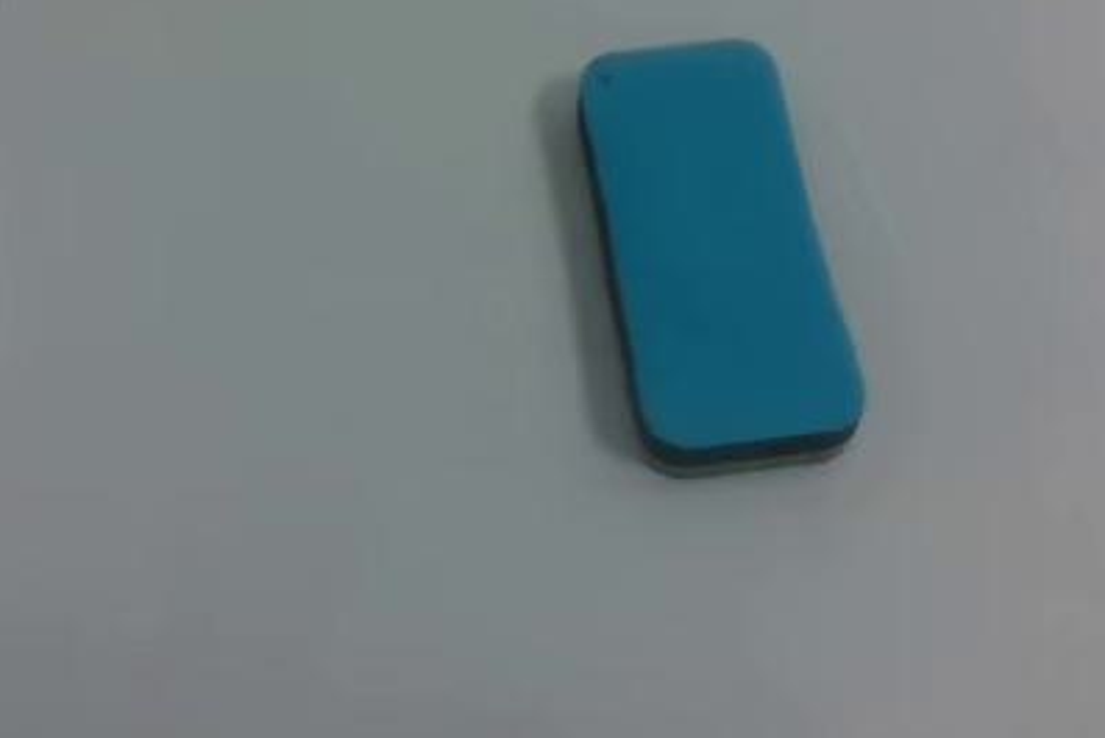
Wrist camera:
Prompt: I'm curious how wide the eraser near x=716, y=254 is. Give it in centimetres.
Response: ~4.8 centimeters

